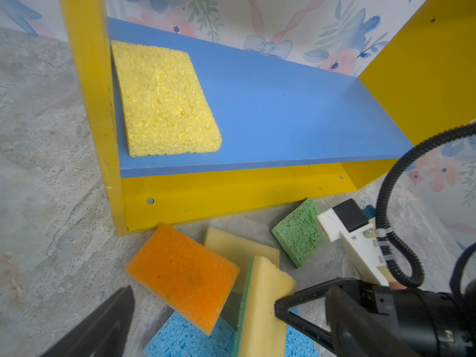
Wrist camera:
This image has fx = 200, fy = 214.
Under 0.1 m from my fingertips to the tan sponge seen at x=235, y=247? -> No
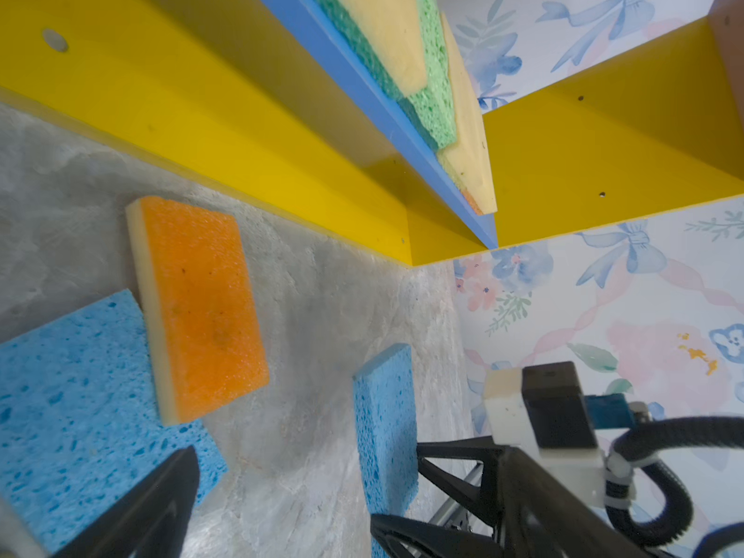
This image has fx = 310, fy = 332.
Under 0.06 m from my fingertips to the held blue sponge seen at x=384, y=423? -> No
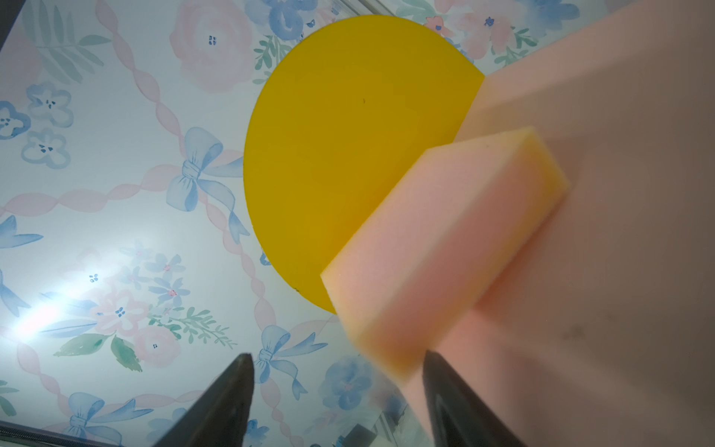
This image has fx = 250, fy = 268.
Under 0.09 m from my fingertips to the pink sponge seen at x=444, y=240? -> Yes
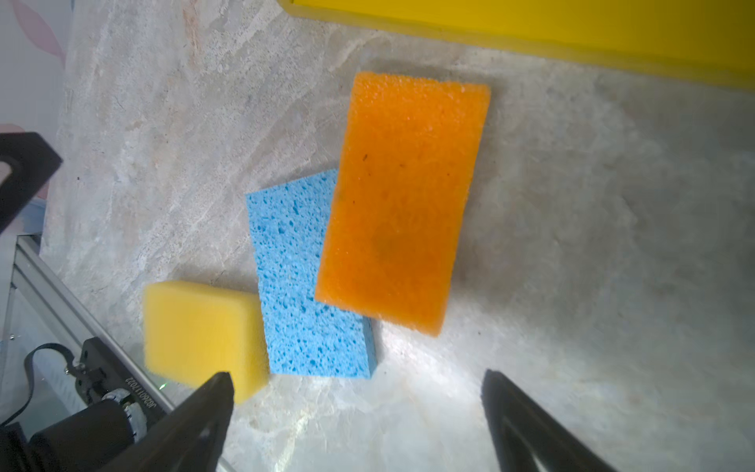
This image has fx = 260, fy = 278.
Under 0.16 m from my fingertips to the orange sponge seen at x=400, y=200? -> Yes
